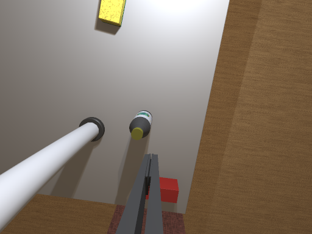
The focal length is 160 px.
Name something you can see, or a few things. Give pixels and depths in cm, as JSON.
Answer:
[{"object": "sponge", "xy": [112, 11], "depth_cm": 47.7}, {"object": "bottle", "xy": [141, 124], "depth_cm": 43.0}, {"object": "block", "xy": [167, 190], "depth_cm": 56.6}]

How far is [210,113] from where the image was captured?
1499 mm

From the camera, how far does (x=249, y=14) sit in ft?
4.290

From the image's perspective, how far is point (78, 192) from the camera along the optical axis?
2.162 ft

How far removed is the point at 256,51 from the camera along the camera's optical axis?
4.491 feet

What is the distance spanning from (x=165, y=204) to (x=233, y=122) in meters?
1.143

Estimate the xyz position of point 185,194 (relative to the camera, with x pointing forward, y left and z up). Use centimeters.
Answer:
(64.5, -12.0, -31.2)

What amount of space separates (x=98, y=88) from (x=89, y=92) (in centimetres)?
3.7

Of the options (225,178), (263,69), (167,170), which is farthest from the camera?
(225,178)

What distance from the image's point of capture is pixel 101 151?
615 mm

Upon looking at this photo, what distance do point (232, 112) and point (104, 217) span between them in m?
1.784

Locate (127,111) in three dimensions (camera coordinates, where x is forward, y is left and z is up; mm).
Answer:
(576, 103, 21)

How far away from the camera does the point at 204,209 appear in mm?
1733

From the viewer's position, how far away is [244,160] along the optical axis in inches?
62.65

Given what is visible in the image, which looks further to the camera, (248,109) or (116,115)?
(248,109)

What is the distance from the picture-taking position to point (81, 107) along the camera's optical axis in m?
0.579

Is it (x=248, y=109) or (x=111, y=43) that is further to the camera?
(x=248, y=109)

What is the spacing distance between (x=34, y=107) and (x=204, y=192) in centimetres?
168.4
